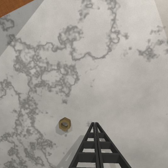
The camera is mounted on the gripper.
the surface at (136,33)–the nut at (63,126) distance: 0.16 m
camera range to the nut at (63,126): 0.20 m
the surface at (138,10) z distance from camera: 0.16 m
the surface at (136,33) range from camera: 0.17 m
